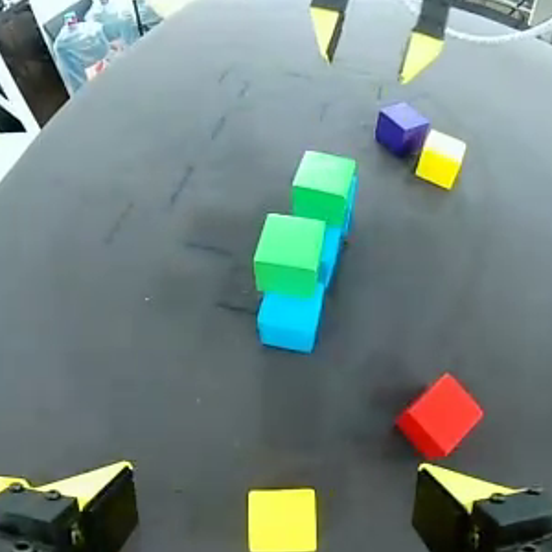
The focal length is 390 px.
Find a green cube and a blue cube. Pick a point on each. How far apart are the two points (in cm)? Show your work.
Green cube: pixel (286, 260), depth ≈ 17.8 cm
Blue cube: pixel (286, 321), depth ≈ 19.7 cm
Gap across the image ≈ 2.8 cm
Depth gap = 19.7 − 17.8 = 1.9 cm
Total distance = √(gap across the image² + depth gap²) = √(2.8² + 1.9²) = 3.4 cm
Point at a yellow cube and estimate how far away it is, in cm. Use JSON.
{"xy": [282, 514], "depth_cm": 16.2}
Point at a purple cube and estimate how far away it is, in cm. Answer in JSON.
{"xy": [400, 131], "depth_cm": 26.2}
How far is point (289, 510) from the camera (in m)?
0.162
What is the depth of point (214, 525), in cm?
18.6
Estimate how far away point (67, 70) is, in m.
1.435
